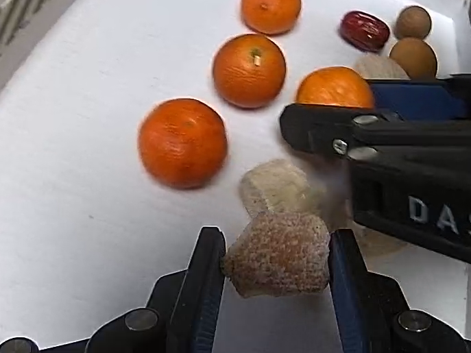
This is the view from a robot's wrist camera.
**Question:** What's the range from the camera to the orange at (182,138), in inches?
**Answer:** 5.5 in.

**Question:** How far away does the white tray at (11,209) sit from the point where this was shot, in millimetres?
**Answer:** 134 mm.

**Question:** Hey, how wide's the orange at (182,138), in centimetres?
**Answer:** 3.2 cm.

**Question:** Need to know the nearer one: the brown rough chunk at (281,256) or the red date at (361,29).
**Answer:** The brown rough chunk.

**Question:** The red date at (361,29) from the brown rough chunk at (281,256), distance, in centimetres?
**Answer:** 14.7 cm.

